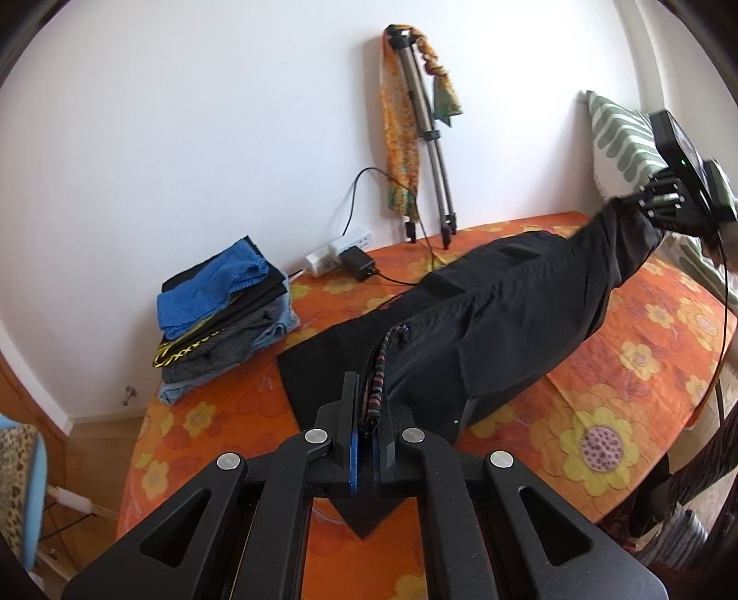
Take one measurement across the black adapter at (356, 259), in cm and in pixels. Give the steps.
Real size ≈ 7.0 cm
Edge pixels: (348, 248), (368, 277)
Size in pixels = √((368 − 348)² + (277 − 248)²) = 35 px
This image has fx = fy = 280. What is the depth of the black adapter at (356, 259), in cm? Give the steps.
Depth = focal length × real size / size in pixels = 280 × 7.0 / 35 = 56.0 cm
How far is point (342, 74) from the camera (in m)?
0.429
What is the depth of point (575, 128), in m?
0.528
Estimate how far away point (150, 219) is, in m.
0.491
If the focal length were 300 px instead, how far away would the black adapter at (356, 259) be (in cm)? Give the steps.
Depth = focal length × real size / size in pixels = 300 × 7.0 / 35 = 60.0 cm
